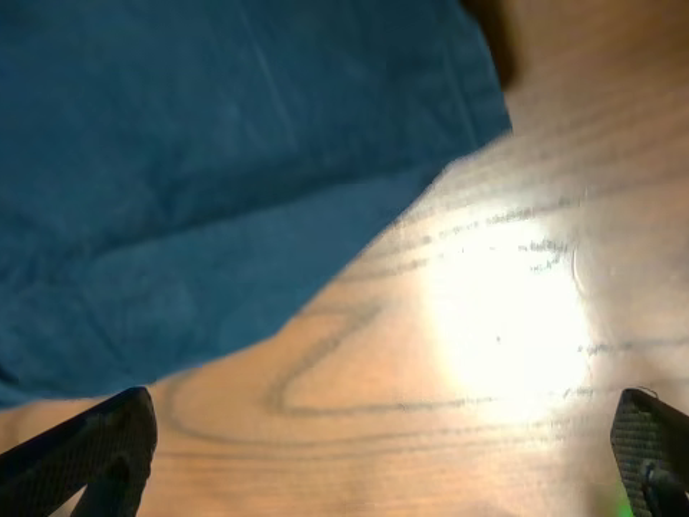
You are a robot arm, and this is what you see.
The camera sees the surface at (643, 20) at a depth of 5 in.
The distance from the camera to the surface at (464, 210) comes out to 7 in.
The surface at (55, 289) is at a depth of 12 in.
